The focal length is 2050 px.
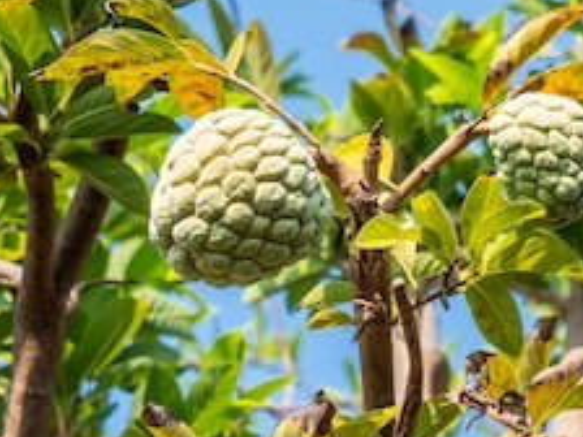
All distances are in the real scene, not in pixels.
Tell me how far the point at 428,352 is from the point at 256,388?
310 mm

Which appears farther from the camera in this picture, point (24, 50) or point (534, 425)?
point (24, 50)

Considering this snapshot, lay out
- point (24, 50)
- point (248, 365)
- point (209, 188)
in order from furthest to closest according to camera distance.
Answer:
1. point (248, 365)
2. point (24, 50)
3. point (209, 188)

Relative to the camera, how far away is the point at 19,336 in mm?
2517

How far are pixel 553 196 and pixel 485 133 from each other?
87mm

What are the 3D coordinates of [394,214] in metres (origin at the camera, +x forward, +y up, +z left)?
(1.71, 0.00, -0.09)

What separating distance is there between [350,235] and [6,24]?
670 mm

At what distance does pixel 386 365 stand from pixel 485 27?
1519mm

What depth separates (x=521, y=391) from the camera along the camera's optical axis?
1.88 m

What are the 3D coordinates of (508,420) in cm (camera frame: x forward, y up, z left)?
(185, -18, -20)

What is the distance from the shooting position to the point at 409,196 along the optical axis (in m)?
1.77

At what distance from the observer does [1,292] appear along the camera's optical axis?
325 centimetres

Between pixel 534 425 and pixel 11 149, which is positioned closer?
pixel 534 425

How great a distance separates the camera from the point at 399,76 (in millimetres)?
3247

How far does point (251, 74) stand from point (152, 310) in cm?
81

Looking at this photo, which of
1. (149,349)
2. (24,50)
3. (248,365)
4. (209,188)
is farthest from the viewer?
(248,365)

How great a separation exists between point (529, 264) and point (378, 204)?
0.15 metres

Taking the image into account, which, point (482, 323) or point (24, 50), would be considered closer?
point (482, 323)

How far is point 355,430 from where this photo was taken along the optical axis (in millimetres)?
1733

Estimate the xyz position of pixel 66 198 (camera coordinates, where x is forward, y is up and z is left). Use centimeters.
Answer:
(311, 3, 34)

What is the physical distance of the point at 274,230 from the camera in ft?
5.36

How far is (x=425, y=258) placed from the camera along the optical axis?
1.84 meters

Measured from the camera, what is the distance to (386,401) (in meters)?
1.85
